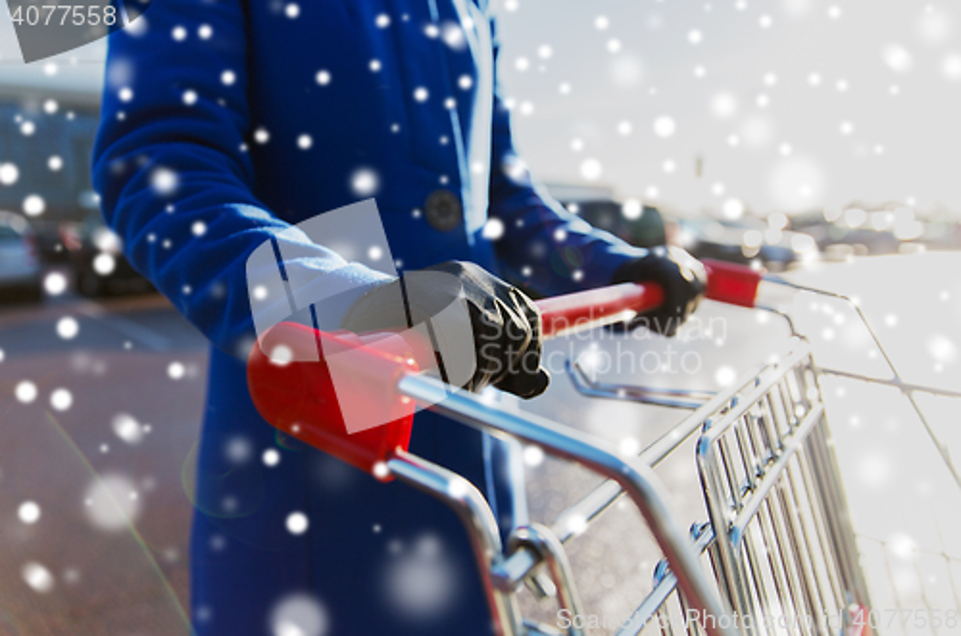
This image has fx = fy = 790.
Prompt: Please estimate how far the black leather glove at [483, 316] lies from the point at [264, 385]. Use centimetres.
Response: Around 19.7 cm, point to point.

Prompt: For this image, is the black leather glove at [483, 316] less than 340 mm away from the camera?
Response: nope

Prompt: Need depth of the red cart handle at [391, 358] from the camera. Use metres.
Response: 0.630 m.

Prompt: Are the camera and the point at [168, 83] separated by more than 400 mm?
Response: yep

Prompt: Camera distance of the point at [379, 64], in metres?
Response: Roughly 0.955 m.

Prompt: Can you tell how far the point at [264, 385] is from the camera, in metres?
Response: 0.653 m.

